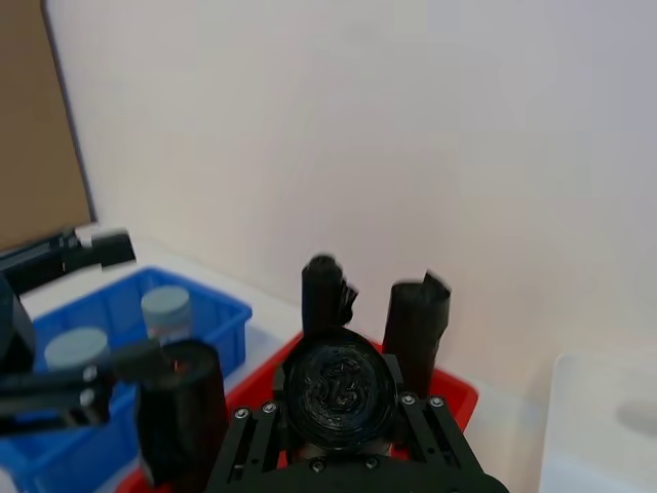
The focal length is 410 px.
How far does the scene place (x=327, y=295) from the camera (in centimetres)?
35.5

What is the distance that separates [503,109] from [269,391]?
0.332 metres

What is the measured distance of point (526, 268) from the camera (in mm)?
391

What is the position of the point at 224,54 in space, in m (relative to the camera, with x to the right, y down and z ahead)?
(-0.127, -0.239, 0.500)

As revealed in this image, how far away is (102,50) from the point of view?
62.3 cm

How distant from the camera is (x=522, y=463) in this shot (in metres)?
0.373

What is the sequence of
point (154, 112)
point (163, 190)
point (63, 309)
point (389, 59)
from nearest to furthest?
point (389, 59) < point (63, 309) < point (154, 112) < point (163, 190)

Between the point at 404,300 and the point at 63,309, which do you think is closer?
the point at 404,300

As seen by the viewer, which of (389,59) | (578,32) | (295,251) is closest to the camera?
(578,32)

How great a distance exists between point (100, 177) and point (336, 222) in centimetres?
52.4

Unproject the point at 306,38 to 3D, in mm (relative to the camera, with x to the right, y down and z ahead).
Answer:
(-21, -224, 433)

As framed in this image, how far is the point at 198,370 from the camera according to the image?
234 millimetres

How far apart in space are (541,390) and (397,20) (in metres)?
0.403

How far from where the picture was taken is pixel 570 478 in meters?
0.354

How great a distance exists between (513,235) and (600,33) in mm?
174

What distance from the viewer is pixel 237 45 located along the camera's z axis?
0.483m

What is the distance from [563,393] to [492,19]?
324 millimetres

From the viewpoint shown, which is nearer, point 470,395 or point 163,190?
point 470,395

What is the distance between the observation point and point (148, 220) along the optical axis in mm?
726

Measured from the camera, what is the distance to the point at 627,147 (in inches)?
12.34

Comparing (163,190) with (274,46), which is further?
(163,190)

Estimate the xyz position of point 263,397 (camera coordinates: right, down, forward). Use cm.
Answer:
(-5.8, 13.8, 36.9)

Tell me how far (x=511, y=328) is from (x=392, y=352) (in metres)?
0.165
